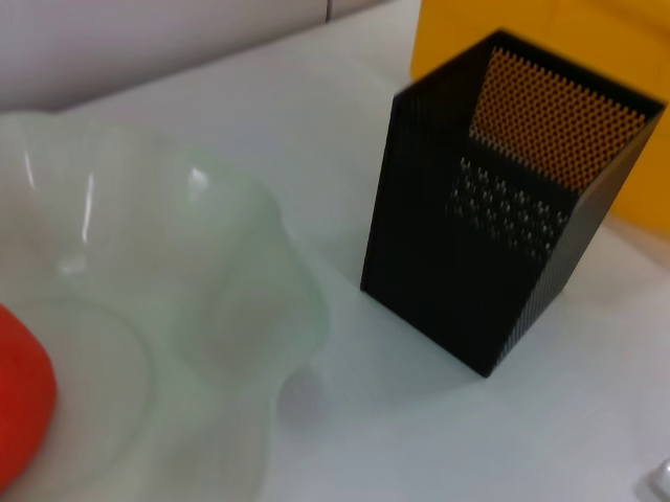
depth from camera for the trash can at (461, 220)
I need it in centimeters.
roughly 22.7 centimetres
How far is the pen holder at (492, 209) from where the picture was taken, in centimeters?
roughly 21.4 centimetres
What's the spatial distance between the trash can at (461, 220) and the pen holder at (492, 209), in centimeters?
roughly 1.5 centimetres
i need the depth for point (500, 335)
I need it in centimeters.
roughly 24.9 centimetres
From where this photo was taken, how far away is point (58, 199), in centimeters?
roughly 29.2 centimetres
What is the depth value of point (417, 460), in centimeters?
roughly 24.6 centimetres
